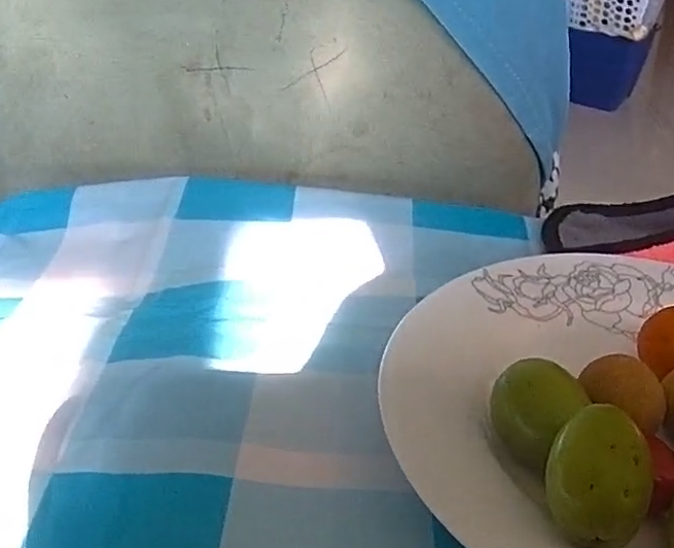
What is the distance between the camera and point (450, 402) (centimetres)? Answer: 22.5 cm
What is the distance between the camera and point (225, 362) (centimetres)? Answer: 26.1 cm
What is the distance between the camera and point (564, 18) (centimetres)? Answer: 35.0 cm
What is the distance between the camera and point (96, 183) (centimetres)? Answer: 38.4 cm
